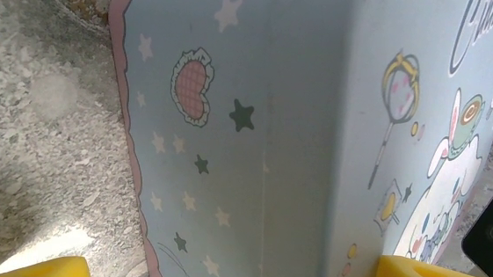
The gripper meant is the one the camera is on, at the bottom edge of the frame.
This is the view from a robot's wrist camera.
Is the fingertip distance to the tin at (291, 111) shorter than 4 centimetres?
No
